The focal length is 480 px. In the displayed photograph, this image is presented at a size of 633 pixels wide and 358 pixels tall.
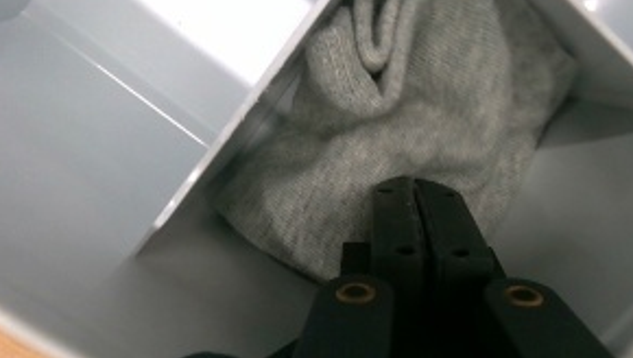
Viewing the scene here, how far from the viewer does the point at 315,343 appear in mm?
57

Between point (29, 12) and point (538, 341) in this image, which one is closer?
point (538, 341)

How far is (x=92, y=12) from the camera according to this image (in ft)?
0.42

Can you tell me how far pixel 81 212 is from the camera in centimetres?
8.4

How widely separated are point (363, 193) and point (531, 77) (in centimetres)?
4.7

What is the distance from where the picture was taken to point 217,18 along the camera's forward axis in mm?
127

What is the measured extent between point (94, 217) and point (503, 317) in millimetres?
68

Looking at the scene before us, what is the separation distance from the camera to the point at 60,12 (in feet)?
0.42

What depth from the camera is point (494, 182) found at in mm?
96

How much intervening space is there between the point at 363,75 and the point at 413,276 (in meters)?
0.04

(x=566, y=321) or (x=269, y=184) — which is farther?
(x=269, y=184)

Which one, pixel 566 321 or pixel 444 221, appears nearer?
pixel 566 321

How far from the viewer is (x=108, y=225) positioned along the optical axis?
0.279 ft

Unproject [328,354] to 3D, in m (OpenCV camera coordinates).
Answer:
(0.001, 0.021, 0.055)

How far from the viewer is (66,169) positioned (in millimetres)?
99

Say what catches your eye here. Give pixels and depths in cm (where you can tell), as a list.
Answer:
- divider (271,81)
- bunched grey sock (424,114): 9.9 cm

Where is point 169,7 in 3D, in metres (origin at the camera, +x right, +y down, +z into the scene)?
(-0.037, -0.043, 0.127)

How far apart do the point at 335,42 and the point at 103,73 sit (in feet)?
0.22
